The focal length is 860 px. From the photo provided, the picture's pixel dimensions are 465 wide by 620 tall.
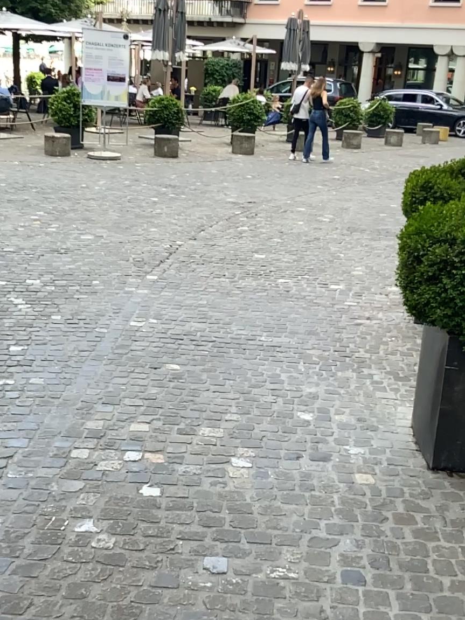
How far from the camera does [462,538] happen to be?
9.94ft

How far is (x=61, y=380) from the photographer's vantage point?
14.9 ft

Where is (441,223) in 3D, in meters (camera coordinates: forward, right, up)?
(3.58, 0.85, 0.35)

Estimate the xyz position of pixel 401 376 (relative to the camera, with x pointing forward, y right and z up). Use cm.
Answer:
(480, 94, -37)

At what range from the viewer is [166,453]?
145 inches

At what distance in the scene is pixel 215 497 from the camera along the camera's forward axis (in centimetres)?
329

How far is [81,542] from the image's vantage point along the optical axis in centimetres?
290

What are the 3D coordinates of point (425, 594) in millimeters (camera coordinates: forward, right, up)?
(2652, 603, -890)

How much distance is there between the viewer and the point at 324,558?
2.86 metres

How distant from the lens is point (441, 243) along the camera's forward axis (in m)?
3.53

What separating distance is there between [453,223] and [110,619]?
81.3 inches

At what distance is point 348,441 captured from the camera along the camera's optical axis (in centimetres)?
390

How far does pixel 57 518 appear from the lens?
10.0ft
